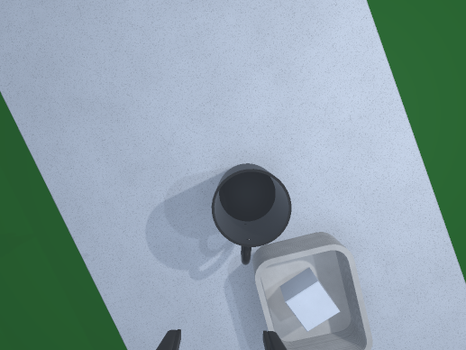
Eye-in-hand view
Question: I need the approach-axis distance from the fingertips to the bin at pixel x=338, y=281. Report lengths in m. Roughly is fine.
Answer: 0.30

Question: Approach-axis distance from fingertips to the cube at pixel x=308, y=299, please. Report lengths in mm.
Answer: 255

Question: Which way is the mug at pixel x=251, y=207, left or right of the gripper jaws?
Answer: right

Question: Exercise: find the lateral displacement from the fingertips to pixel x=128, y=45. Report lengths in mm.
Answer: 129 left

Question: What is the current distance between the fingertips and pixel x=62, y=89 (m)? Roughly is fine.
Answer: 0.43

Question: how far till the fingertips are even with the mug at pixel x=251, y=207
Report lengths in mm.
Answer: 306

